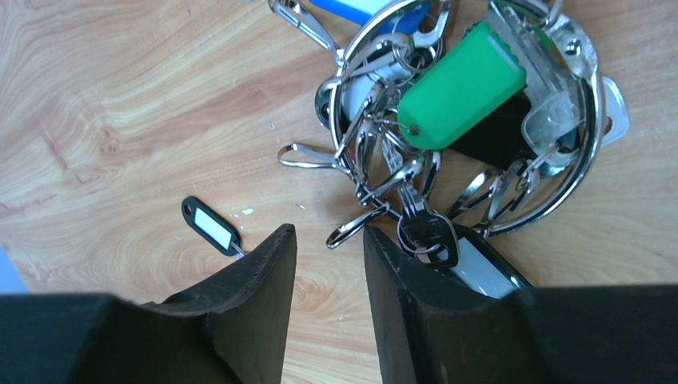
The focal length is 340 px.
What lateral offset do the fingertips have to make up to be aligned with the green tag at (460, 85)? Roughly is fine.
4cm to the right or so.
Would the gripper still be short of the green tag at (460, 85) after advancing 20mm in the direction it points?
No.
